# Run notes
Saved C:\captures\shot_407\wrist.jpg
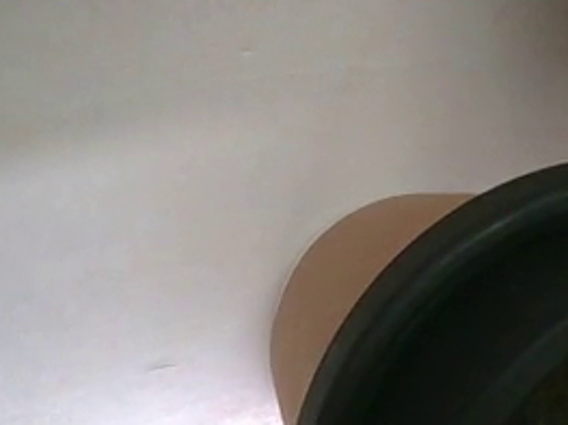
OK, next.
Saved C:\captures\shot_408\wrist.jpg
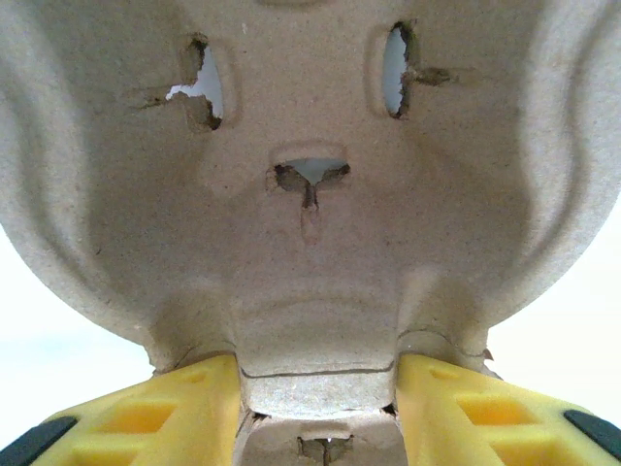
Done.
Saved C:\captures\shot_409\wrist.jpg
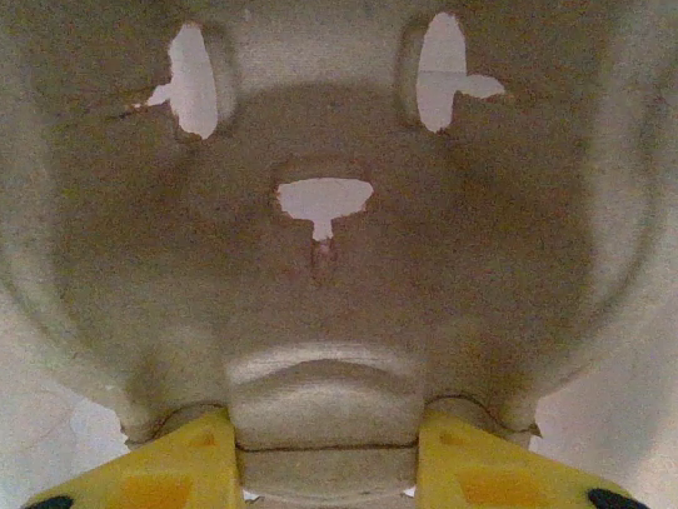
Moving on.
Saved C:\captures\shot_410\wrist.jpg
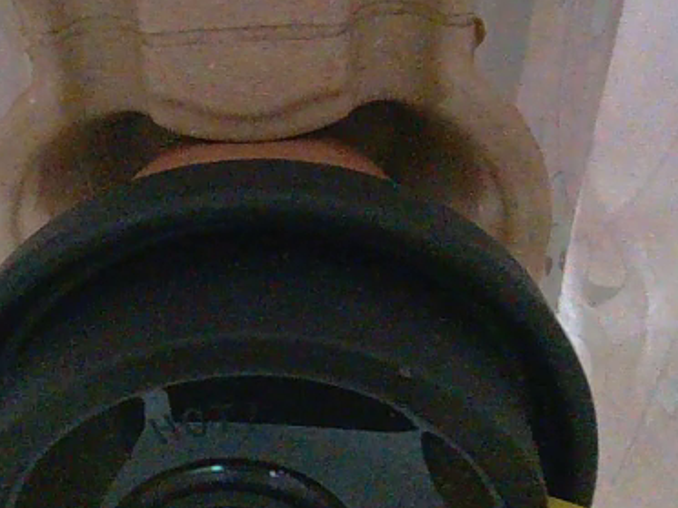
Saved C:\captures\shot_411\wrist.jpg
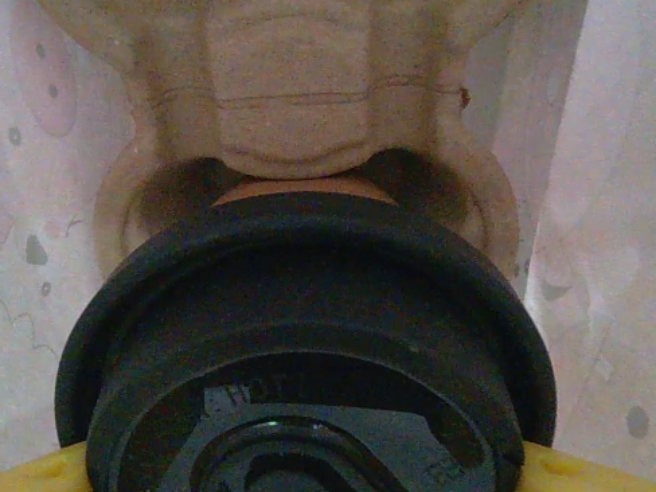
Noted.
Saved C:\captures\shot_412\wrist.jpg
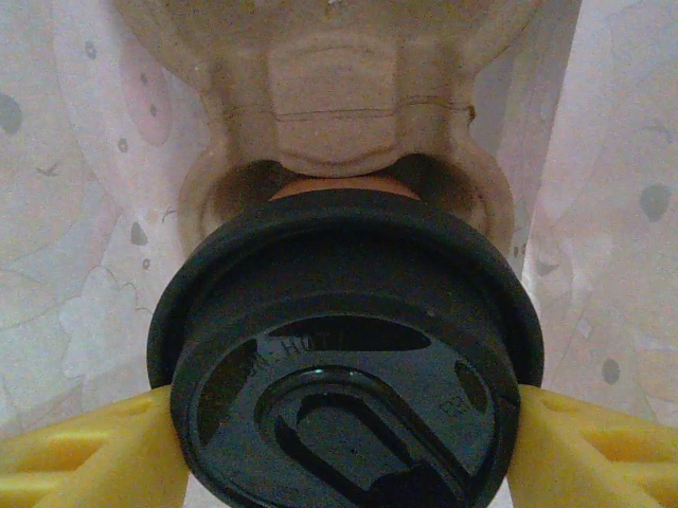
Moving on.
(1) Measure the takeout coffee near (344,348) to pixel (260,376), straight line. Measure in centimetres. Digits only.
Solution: 1.6
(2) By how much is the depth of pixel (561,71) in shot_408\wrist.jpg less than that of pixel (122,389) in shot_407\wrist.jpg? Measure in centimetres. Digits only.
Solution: 12.6
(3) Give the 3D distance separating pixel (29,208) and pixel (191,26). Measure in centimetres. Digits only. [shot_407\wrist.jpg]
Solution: 4.9
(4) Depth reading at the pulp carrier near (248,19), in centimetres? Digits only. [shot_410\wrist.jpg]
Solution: 11.4
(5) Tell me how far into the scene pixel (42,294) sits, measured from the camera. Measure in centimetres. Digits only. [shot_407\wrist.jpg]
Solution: 18.0
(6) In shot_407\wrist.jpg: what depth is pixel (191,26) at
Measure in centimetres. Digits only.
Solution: 17.9
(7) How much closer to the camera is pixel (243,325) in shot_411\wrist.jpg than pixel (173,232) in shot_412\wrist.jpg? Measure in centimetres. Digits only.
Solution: 7.5
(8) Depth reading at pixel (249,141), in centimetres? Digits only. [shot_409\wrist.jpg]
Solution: 10.3
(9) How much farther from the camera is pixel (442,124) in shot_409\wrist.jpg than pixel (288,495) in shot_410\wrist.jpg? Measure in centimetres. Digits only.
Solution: 3.0
